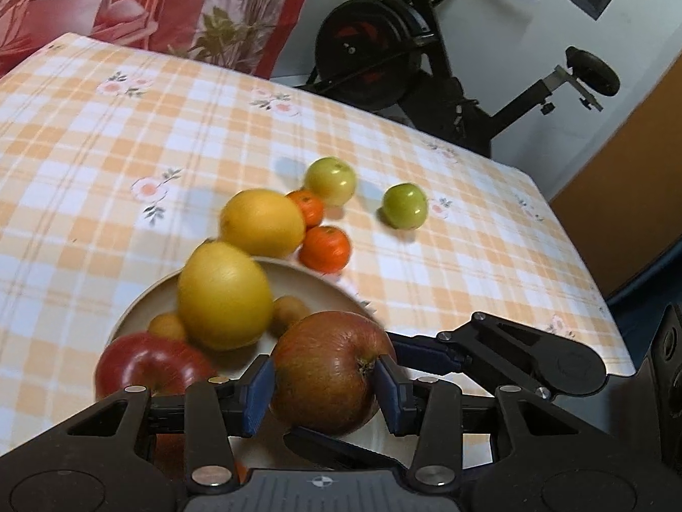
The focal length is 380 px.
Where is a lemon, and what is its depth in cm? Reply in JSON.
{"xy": [259, 222], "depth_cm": 24.9}
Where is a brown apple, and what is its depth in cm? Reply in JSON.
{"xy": [324, 359], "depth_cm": 15.4}
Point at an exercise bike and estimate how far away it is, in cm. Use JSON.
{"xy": [372, 45], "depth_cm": 123.5}
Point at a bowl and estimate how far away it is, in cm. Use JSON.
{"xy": [265, 451], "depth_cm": 20.4}
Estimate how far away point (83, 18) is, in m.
0.405
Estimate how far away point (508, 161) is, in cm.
139.3
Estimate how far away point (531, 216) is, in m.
0.559
